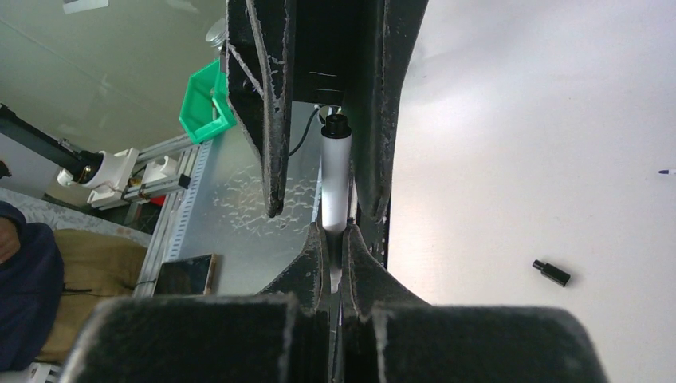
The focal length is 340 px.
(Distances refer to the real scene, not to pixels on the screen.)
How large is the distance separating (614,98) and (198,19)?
120.0 centimetres

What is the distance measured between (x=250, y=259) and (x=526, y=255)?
41.8 cm

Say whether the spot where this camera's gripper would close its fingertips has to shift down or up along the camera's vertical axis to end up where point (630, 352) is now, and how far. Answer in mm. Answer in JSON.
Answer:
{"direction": "down", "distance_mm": 124}

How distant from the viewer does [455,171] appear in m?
0.46

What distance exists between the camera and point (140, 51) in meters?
1.29

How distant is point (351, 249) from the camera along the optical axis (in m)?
0.11

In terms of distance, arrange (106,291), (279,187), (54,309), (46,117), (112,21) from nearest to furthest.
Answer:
(279,187) < (54,309) < (106,291) < (112,21) < (46,117)

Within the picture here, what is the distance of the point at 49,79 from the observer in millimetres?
1363

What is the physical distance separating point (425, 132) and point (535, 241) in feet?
0.71

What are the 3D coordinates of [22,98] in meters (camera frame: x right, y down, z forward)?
(-1.348, -0.394, 1.442)

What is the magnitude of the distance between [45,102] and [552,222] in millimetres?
1906

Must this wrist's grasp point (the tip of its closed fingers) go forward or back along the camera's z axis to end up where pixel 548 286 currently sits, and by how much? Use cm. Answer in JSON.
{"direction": "forward", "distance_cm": 20.2}

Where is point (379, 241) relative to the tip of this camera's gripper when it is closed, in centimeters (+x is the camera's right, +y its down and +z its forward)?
(5.4, 5.2, 32.6)

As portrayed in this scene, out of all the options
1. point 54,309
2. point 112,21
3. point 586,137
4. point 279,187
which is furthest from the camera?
point 112,21

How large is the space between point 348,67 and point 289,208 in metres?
0.45

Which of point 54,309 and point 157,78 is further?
point 157,78

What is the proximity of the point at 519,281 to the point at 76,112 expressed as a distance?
1854 millimetres

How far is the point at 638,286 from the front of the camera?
0.31m

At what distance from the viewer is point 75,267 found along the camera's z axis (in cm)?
84.0

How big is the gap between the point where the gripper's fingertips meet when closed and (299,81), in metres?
0.07

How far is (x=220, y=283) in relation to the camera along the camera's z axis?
60.0 cm

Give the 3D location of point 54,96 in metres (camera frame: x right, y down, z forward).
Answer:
(-1.210, -0.403, 1.438)

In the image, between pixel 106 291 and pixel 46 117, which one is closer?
pixel 106 291

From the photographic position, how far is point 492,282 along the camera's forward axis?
1.249 feet

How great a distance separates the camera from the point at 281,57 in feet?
0.34

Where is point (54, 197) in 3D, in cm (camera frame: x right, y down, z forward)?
(-148.9, 3.0, 176.8)

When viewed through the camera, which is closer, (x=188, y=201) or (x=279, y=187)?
(x=279, y=187)
